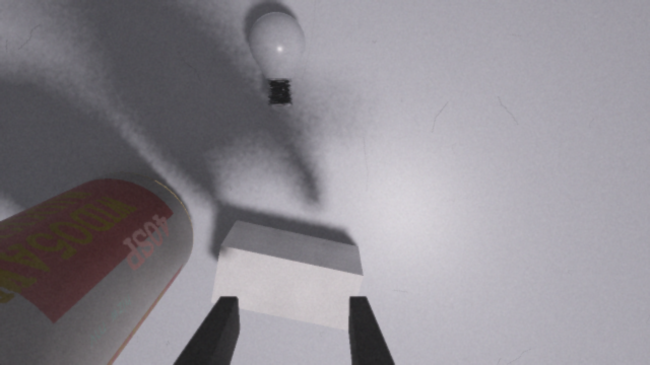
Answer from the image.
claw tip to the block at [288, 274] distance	3.6 centimetres
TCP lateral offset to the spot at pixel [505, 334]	11.7 centimetres to the right
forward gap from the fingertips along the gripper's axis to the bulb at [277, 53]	4.1 centimetres
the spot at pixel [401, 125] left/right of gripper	right
